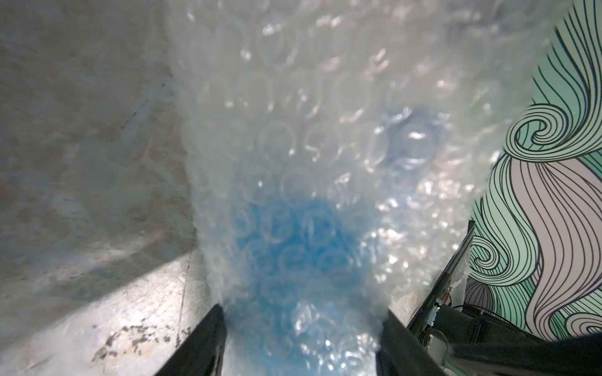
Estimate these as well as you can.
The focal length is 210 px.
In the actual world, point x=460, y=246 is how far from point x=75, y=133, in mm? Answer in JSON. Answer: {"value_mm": 690}
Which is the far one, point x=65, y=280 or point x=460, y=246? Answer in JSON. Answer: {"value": "point x=460, y=246"}
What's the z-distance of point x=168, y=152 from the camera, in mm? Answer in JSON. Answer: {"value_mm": 102}
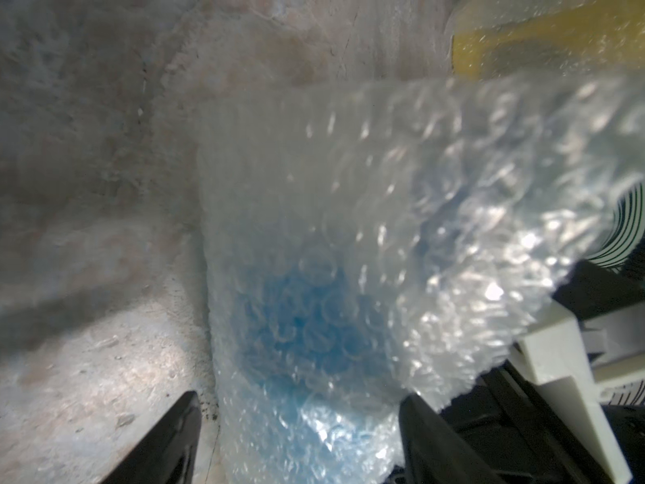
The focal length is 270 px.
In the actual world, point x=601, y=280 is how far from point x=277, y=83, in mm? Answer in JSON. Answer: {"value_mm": 169}
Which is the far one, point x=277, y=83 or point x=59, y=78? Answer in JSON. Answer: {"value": "point x=277, y=83"}
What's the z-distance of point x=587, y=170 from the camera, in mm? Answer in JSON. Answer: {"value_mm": 55}
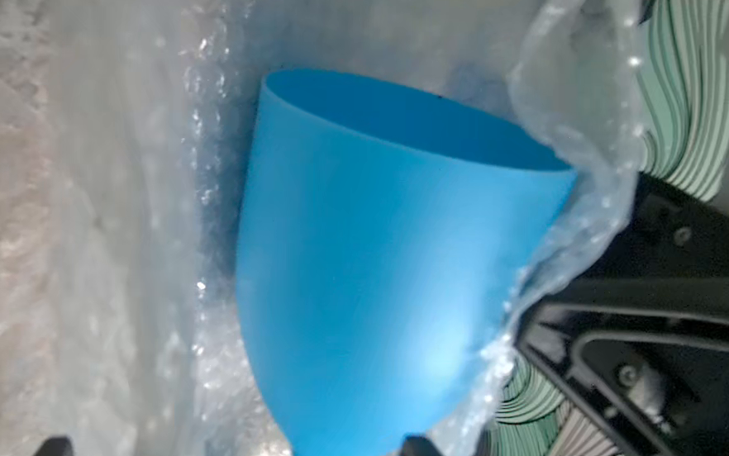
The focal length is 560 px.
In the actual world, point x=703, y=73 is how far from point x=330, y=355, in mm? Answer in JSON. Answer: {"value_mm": 673}
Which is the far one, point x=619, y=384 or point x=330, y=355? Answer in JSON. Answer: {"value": "point x=619, y=384"}
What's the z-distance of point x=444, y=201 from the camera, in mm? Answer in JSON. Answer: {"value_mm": 125}
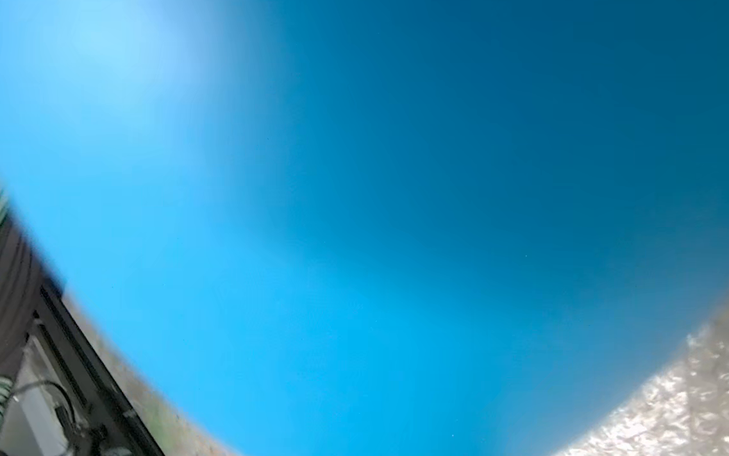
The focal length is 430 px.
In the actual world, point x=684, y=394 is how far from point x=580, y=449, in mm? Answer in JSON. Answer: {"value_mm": 48}
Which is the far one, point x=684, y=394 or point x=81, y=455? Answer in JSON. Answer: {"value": "point x=81, y=455"}
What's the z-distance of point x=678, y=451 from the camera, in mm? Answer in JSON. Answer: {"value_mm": 163}
